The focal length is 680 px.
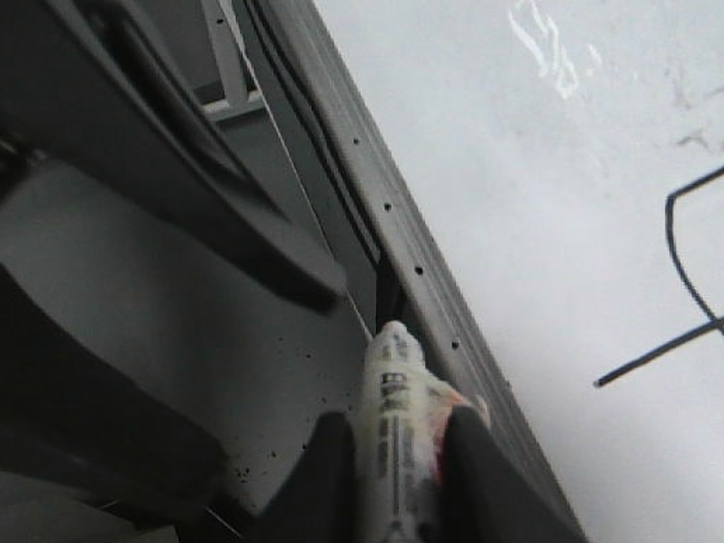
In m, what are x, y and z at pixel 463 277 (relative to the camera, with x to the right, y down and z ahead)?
(0.038, 0.002, 0.252)

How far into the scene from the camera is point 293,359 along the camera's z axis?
3.814 ft

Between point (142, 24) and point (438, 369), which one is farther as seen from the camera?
point (438, 369)

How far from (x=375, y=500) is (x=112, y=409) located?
62mm

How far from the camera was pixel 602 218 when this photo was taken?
0.220m

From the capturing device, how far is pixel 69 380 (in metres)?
0.136

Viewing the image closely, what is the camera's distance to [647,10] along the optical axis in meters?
0.214

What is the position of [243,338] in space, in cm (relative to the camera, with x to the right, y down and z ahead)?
(-20.1, 11.5, 118.0)

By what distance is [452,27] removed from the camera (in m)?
0.261

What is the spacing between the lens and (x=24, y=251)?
1.245 metres

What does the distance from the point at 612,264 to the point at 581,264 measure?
1.0 cm

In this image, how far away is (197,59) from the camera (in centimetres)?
116.6

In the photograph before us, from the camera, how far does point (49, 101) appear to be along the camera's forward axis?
0.104 metres

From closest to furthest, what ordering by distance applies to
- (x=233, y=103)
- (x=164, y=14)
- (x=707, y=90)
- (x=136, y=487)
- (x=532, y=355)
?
1. (x=136, y=487)
2. (x=707, y=90)
3. (x=532, y=355)
4. (x=164, y=14)
5. (x=233, y=103)

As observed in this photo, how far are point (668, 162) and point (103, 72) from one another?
0.168 m

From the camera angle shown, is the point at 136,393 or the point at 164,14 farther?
the point at 164,14

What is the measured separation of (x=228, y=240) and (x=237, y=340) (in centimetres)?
109.0

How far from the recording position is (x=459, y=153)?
25.6 cm

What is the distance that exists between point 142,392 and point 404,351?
0.197ft

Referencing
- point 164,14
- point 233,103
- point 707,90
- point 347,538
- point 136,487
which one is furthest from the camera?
point 233,103

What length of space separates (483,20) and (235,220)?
0.578 feet

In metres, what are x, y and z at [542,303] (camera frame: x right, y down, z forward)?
(0.062, 0.011, 0.232)

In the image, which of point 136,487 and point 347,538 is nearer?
point 347,538
